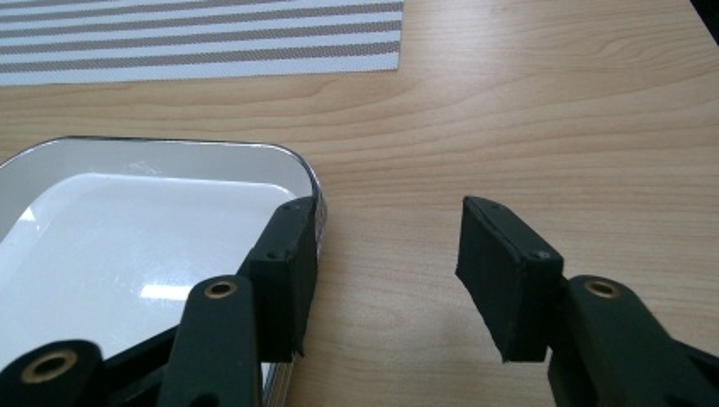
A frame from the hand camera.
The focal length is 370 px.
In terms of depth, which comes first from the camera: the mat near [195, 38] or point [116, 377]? point [116, 377]
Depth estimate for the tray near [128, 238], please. 0.165 m
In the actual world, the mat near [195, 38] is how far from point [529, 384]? 0.279 m
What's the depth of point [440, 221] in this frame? 0.155 m
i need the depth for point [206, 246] 0.157 m
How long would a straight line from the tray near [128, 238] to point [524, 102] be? 0.200 m
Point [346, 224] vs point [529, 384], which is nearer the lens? point [529, 384]
